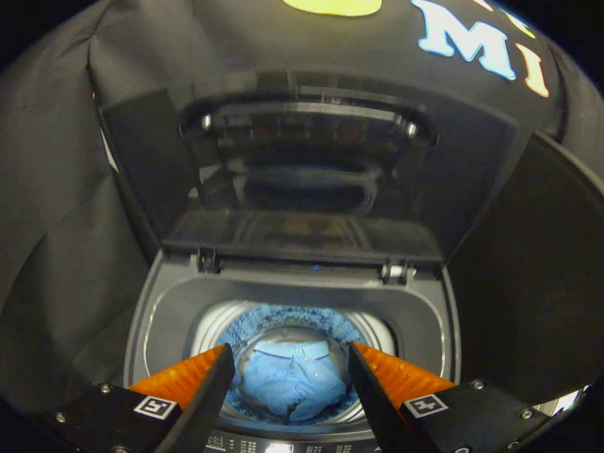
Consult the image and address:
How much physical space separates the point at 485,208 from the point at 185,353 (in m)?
0.393

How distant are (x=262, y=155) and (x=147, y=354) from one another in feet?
0.865

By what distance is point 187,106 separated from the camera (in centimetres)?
14.7

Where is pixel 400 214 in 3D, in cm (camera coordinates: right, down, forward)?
(9.3, -1.4, 21.9)

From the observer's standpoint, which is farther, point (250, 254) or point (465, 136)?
point (250, 254)

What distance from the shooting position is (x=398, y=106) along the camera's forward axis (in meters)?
0.144

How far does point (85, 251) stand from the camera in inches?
16.68

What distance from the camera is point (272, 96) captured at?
0.477 feet

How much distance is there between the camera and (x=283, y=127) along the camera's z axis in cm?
16.3

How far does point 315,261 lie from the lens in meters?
0.274

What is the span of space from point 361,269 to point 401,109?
20.4 centimetres

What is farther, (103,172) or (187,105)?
(103,172)

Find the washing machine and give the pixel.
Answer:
(289, 320)

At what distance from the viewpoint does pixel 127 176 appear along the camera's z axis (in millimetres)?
193

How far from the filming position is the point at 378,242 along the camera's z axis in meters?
0.249

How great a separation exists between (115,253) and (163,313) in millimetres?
445

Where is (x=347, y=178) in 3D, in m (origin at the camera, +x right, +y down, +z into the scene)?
(0.037, -0.045, 0.195)

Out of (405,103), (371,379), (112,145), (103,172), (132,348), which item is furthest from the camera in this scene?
(103,172)
